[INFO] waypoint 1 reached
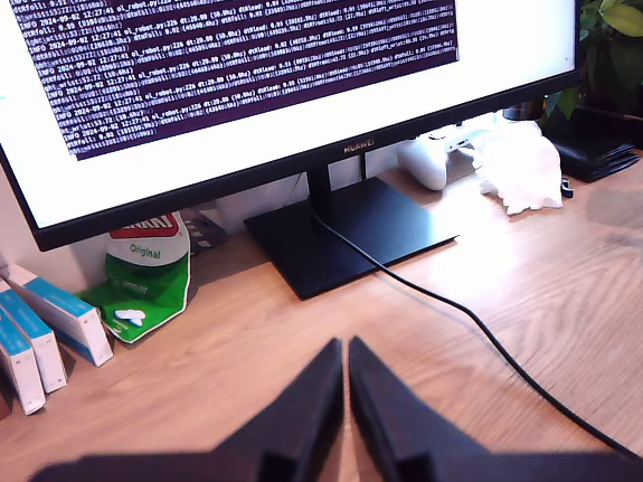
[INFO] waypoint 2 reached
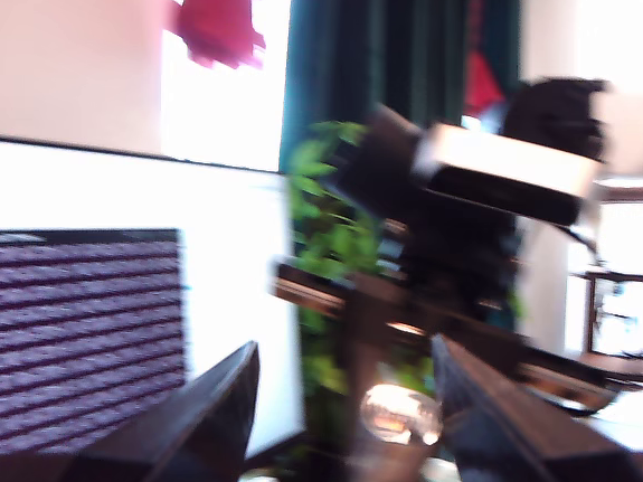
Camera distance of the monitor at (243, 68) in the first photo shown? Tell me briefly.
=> Looks like 41.0 centimetres.
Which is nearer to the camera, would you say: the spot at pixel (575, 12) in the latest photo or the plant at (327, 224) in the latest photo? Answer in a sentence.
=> Pretty sure it's the plant at (327, 224) in the latest photo.
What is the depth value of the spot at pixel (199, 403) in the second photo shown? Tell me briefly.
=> Roughly 9.7 centimetres from the viewpoint.
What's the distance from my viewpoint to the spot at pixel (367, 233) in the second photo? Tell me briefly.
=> Roughly 77.8 centimetres from the viewpoint.
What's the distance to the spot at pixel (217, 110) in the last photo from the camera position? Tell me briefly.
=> 72.2 centimetres.
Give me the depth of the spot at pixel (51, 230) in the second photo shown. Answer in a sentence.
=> The spot at pixel (51, 230) in the second photo shown sits about 39.8 centimetres away.
